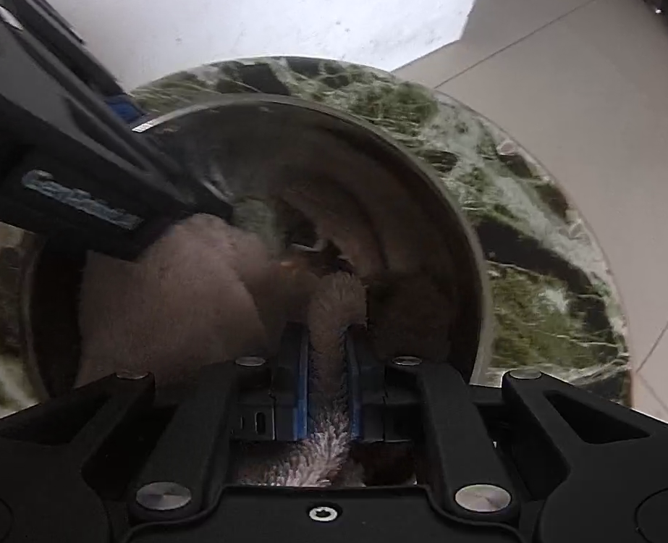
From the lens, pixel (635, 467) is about 62 mm away.
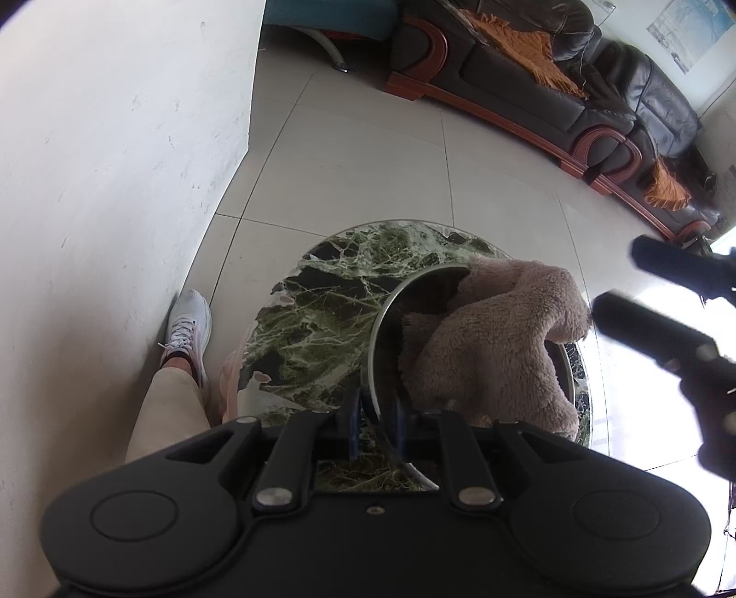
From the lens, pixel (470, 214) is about 1095 mm away.
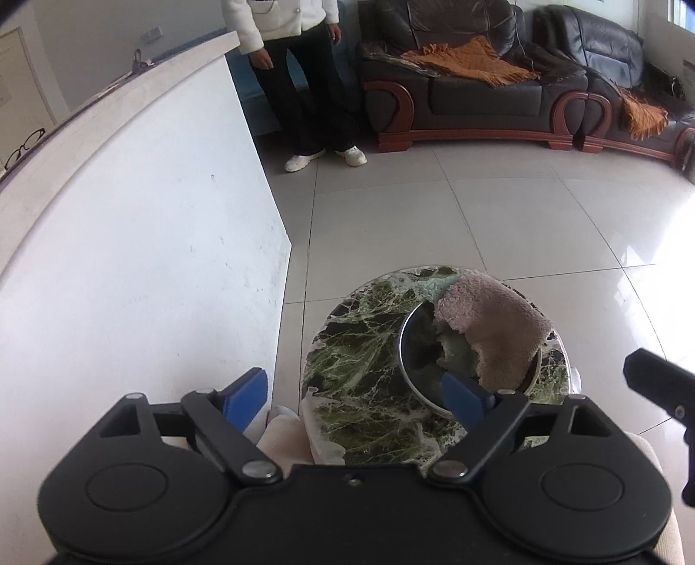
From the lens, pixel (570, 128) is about 1309 mm away.
